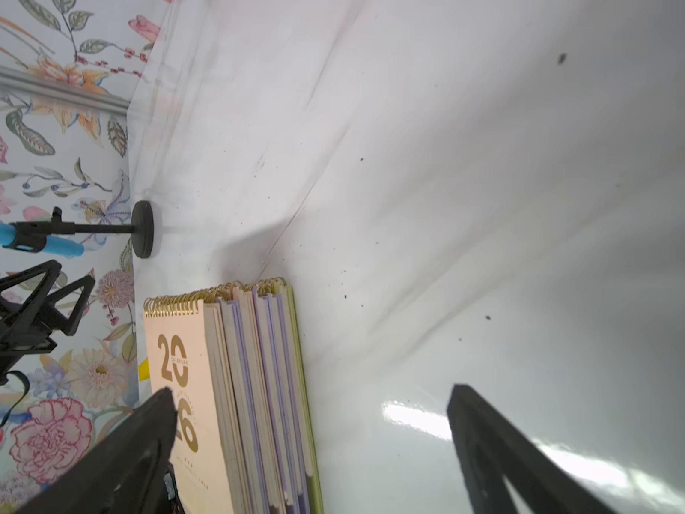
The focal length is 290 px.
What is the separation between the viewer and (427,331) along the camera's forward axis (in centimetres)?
16.6

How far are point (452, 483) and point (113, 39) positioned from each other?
803 millimetres

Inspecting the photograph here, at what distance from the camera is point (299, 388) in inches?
9.04

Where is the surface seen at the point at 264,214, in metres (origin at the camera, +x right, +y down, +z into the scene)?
(-0.076, -0.038, 0.268)

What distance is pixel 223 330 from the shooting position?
0.181 metres

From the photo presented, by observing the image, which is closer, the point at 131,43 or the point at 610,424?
the point at 610,424

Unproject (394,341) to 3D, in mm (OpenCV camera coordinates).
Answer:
(30, 47, 180)

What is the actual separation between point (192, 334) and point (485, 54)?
0.223 meters

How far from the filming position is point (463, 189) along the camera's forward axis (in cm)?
15.2

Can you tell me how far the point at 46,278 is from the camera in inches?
11.48

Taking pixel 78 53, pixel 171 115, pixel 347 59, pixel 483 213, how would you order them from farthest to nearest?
1. pixel 78 53
2. pixel 171 115
3. pixel 347 59
4. pixel 483 213

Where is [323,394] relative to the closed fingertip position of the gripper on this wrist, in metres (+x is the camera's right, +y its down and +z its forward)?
(-0.005, 0.049, 0.125)

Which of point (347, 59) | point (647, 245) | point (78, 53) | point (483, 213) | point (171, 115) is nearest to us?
point (647, 245)

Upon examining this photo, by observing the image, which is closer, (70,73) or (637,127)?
(637,127)

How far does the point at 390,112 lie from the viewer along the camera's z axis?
0.177 meters

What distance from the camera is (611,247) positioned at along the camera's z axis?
12.0 centimetres

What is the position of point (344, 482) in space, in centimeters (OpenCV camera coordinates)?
(0.0, 15.0, 21.1)

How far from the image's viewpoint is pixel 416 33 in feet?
0.543

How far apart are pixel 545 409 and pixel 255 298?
0.170 metres

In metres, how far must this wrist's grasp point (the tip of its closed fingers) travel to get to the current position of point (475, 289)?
0.098

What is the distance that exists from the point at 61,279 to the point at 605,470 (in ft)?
2.887

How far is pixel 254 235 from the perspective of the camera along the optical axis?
28.0 centimetres

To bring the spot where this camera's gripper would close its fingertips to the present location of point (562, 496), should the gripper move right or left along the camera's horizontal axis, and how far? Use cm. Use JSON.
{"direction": "right", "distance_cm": 5.4}

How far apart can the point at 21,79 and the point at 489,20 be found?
0.891 metres

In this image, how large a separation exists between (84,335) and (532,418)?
0.842 m

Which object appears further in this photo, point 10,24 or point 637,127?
point 10,24

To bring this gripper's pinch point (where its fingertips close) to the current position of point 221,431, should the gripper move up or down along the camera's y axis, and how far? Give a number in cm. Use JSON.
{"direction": "down", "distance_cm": 5.2}
